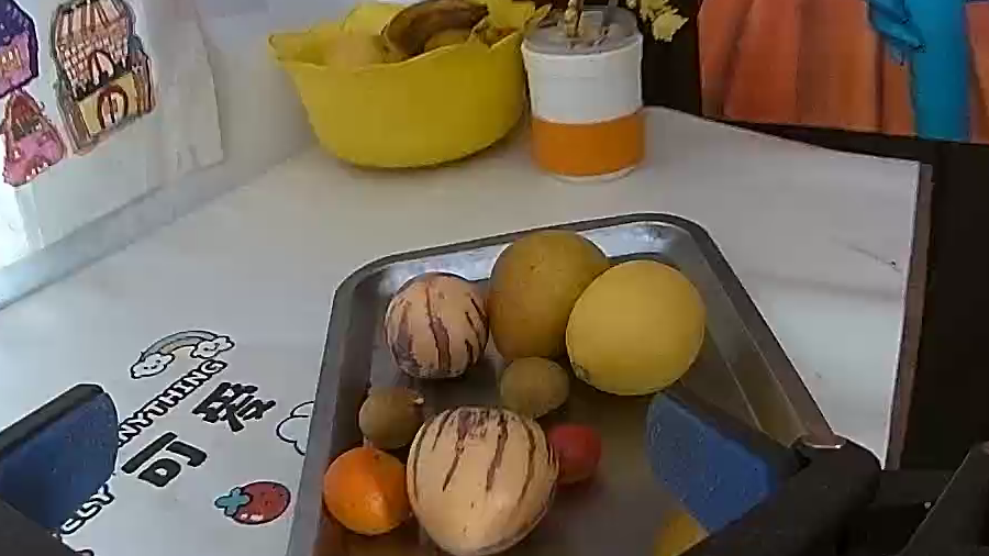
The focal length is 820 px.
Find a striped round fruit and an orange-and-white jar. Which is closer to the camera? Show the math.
Striped round fruit: pixel (436, 322), depth ≈ 34.9 cm
Orange-and-white jar: pixel (589, 134), depth ≈ 51.5 cm
Depths: 34.9 < 51.5
Closer: striped round fruit
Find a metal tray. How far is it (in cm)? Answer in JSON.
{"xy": [595, 541], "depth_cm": 25.8}
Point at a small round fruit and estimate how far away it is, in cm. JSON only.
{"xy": [363, 481], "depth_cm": 27.4}
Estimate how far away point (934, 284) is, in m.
0.74
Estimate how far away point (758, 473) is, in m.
0.09
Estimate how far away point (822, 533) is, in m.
0.07
